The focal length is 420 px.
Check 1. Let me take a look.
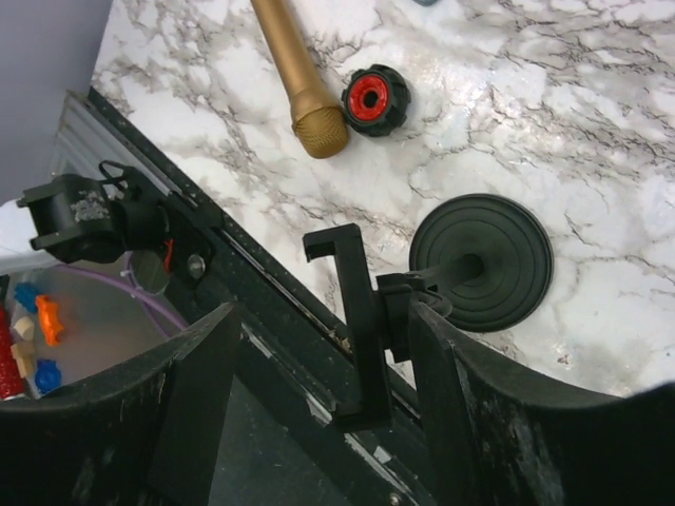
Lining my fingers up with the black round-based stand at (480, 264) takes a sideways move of 12 cm to the right.
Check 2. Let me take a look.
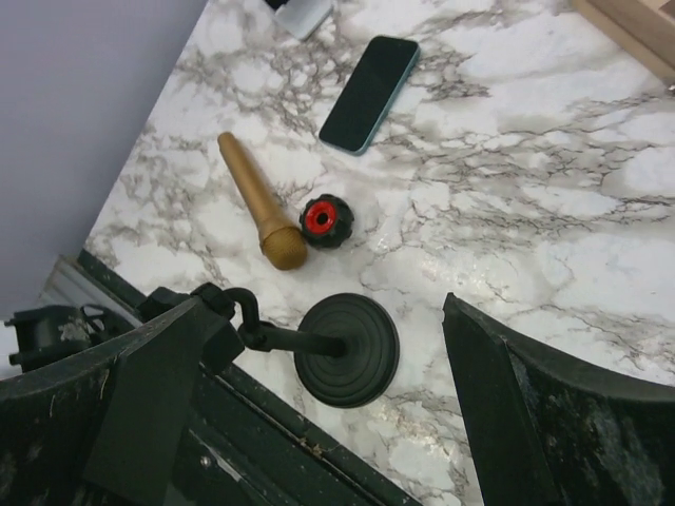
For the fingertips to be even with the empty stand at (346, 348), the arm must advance 11 cm.
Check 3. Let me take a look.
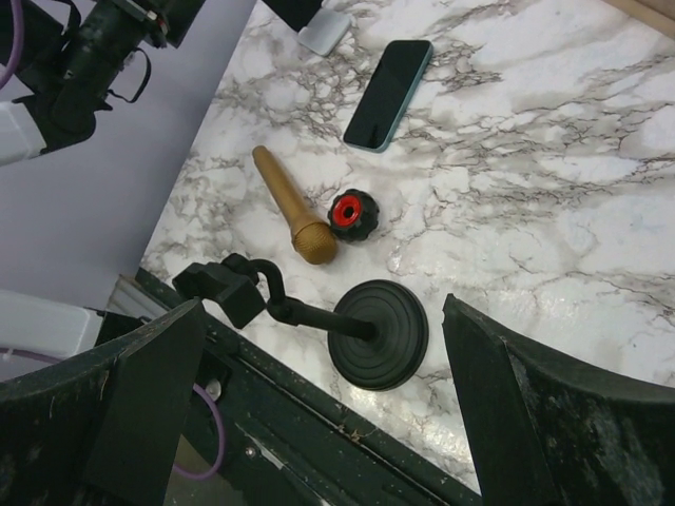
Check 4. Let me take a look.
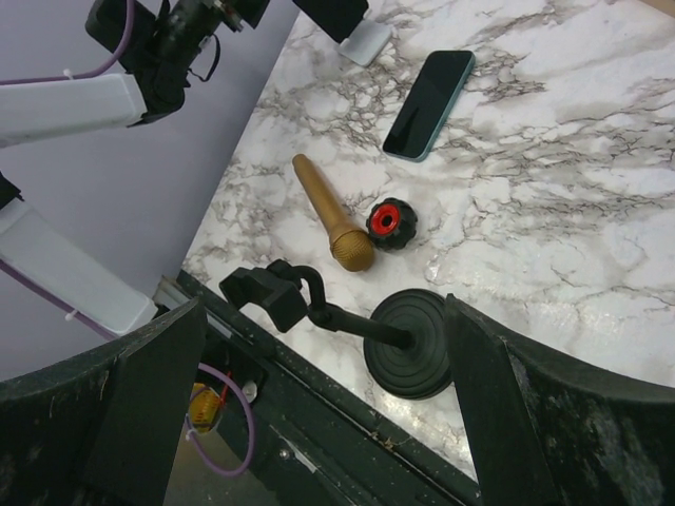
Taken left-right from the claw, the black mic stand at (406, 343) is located 7 cm to the right.
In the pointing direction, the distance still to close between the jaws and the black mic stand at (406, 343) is 12 cm.
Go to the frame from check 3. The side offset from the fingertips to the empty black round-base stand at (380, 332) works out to 5 cm to the right.
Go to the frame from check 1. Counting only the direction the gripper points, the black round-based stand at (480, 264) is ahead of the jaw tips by 12 cm.
